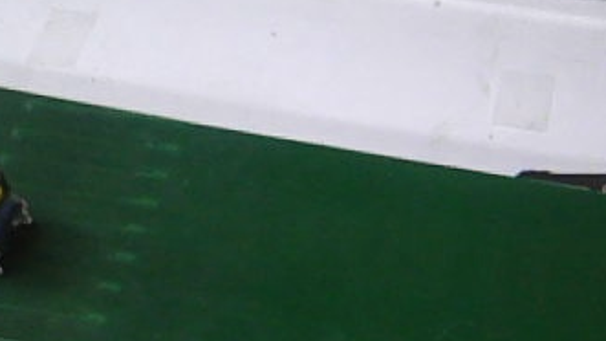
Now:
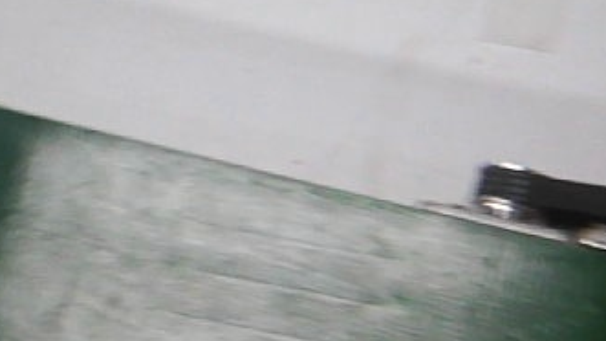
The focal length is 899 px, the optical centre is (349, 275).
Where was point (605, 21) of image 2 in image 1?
[579, 112]
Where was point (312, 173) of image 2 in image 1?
hidden
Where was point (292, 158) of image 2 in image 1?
hidden
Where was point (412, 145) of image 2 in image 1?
hidden
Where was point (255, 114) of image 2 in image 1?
hidden
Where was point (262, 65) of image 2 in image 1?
[331, 140]
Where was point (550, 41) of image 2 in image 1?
[542, 124]
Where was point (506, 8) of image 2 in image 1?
[508, 105]
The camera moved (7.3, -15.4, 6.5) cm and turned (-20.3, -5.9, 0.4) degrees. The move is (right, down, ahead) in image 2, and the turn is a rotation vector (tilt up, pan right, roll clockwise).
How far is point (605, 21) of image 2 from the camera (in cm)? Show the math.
In image 1: (579, 112)
Lens distortion: small
With the camera's turn undone = (579, 112) rotated by (20.3, 5.9, -0.4) degrees = (721, -272)
Parallax in y = -272 - 21 = -293 px
Pixels from centre = -272 - 275 = -547 px
Depth = (focal length * move down - pixels from centre * move ahead) / parallax = (899 * (-15.4) - (-547) * 6.5) / (-293) = (-13844.6 - (-3555.5)) / (-293) = -10289.1 / (-293) = 35.1 cm
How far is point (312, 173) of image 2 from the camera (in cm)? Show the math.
In image 1: hidden, so can't triangulate
Depth by eye ~ 35.8 cm
